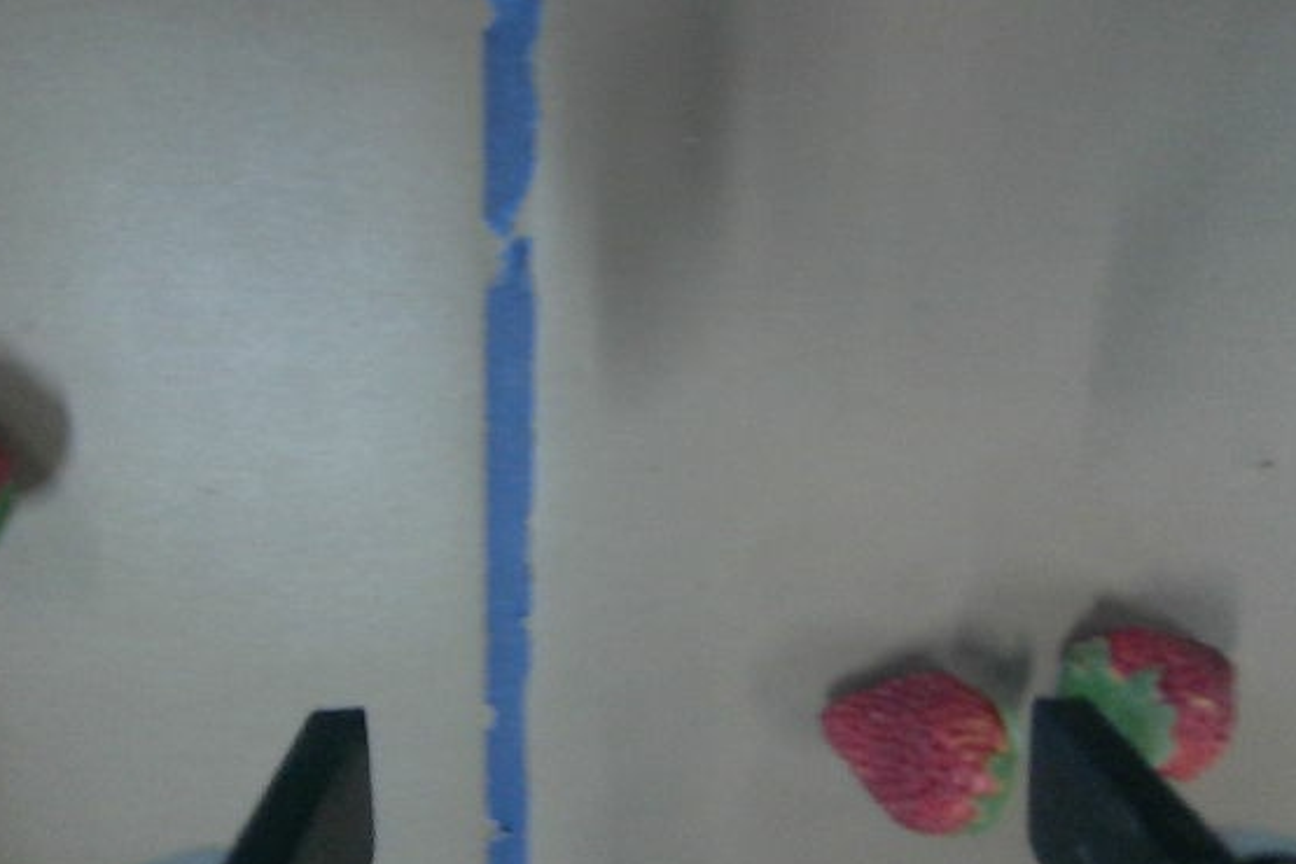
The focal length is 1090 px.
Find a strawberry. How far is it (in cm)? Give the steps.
Location: (930, 748)
Endpoints: (872, 795), (990, 700)
Size in the image = √((990 - 872)² + (795 - 700)²) = 151 px
Real size ≈ 3.1 cm
Distance from the camera = focal length · real size / size in the image = 1090 · 3.1 / 151 = 22.4 cm
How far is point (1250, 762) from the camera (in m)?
0.247
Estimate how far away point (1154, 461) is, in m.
0.217
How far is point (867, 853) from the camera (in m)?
0.256
